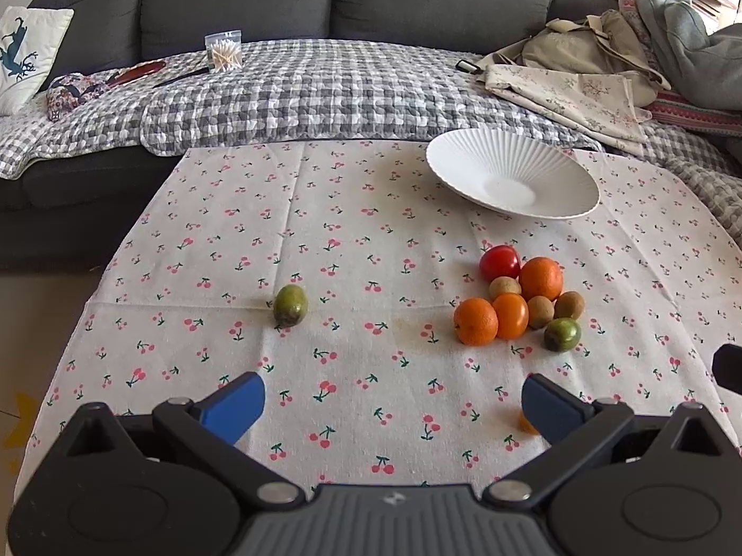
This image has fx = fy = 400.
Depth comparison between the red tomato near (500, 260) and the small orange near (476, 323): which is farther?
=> The red tomato.
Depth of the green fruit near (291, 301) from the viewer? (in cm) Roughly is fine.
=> 30 centimeters.
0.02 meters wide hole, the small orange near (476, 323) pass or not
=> No.
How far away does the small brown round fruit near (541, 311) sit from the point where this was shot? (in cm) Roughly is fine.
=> 31 centimeters.
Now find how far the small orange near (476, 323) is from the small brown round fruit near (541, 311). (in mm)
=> 63 millimeters.
